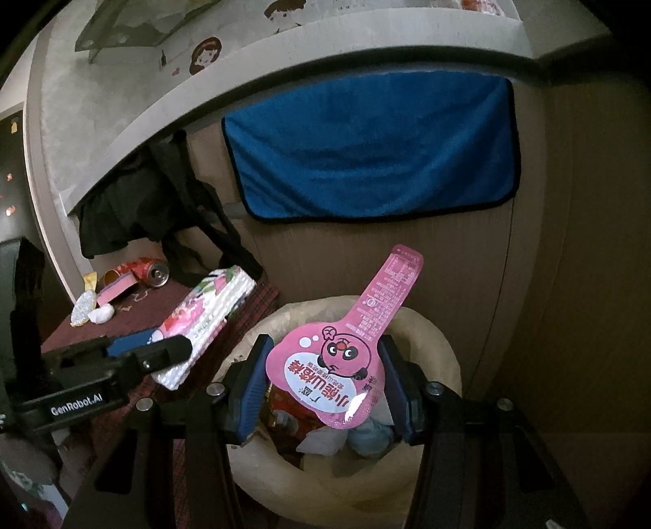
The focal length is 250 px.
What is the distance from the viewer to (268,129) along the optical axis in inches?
10.29

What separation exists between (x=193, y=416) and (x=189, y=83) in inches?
14.98

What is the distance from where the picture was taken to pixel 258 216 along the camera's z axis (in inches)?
12.87

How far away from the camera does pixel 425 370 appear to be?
18.9 cm

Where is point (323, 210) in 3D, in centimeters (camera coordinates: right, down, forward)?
(0.0, -7.8, 29.8)

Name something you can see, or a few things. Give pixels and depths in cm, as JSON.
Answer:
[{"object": "lined bin", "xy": [427, 330], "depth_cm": 22.0}, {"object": "glossy pink snack wrapper", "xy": [346, 366], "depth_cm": 10.0}]

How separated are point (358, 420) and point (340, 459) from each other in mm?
96

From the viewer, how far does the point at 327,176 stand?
0.898 ft

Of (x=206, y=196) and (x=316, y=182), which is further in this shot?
(x=206, y=196)

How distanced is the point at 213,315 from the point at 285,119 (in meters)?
0.231

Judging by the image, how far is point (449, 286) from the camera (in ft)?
1.013

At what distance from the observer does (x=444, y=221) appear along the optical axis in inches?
10.59

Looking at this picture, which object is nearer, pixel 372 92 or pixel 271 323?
pixel 372 92

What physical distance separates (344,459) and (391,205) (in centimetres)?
25.5

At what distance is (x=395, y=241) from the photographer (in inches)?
11.89

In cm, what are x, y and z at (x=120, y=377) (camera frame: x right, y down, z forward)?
(-10.5, 5.3, 8.9)

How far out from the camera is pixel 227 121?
0.268 m

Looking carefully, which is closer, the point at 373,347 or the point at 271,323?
the point at 373,347
